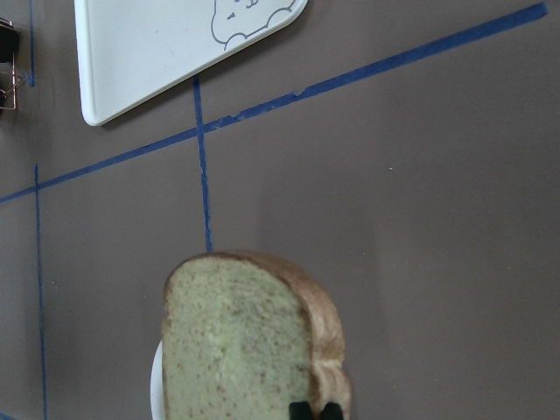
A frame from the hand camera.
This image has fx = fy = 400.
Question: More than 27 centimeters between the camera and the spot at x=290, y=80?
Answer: yes

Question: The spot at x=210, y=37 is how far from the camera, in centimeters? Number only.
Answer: 43.9

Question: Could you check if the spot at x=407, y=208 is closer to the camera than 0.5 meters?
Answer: yes

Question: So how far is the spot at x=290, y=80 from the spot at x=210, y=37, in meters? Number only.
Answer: 0.125

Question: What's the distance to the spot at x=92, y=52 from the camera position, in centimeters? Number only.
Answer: 58.3

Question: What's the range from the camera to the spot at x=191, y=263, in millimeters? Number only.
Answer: 180

